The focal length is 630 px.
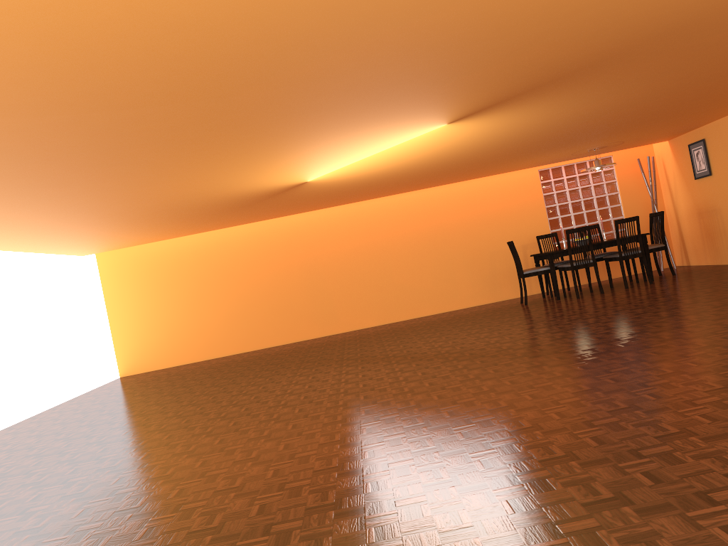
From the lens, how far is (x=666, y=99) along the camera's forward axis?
17.6 feet

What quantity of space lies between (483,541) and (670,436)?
0.92 m

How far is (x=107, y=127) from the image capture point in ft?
10.1

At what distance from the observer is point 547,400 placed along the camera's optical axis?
3030mm

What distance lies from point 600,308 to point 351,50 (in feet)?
13.8

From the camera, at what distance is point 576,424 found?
2.56 metres

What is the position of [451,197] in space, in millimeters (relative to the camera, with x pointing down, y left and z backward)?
(-1066, -1226, -8876)

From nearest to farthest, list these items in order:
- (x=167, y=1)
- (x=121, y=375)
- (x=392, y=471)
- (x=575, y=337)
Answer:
(x=167, y=1) < (x=392, y=471) < (x=575, y=337) < (x=121, y=375)

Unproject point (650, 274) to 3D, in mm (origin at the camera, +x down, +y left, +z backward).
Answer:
(13, -3410, -7512)

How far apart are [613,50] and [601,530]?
2771 millimetres

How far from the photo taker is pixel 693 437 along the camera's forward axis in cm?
216

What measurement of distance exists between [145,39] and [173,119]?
991 millimetres

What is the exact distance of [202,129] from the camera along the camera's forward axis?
3.45m

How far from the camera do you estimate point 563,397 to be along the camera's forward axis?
304 centimetres

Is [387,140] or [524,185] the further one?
[524,185]

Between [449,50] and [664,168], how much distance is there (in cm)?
693

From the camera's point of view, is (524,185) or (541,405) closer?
(541,405)

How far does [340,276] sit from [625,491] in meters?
7.11

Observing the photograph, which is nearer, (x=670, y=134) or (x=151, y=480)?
(x=151, y=480)

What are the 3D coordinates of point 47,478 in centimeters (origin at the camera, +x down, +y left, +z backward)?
(114, 175, -349)

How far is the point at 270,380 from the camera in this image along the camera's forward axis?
556 cm

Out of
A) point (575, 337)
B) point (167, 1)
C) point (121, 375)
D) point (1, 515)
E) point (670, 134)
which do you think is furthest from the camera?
point (121, 375)

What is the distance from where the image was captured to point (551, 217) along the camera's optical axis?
892cm
